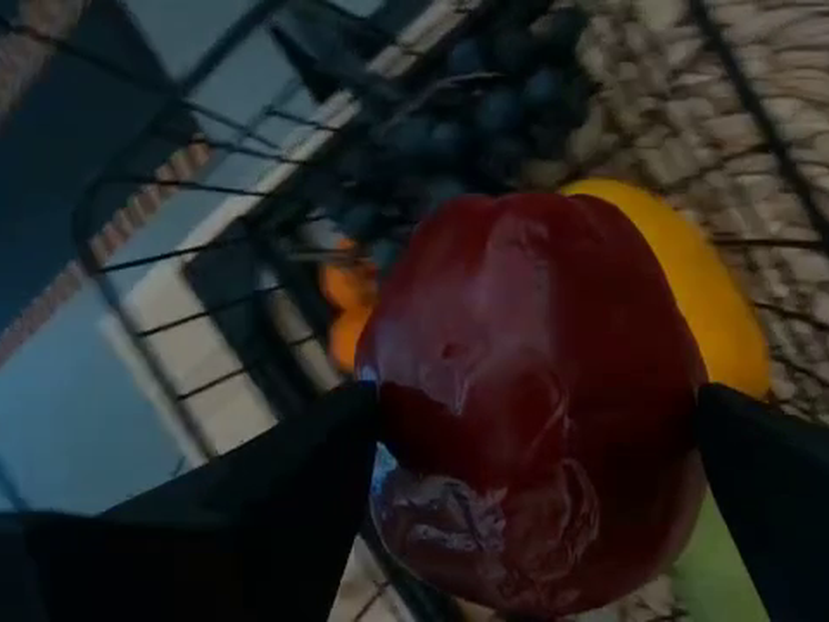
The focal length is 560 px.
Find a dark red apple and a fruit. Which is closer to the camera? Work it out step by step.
Dark red apple: pixel (529, 355), depth ≈ 8.8 cm
Fruit: pixel (712, 303), depth ≈ 21.3 cm
Depths: 8.8 < 21.3
Closer to the camera: dark red apple
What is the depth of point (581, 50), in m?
0.255
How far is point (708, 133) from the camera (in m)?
0.248
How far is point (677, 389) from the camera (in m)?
0.099
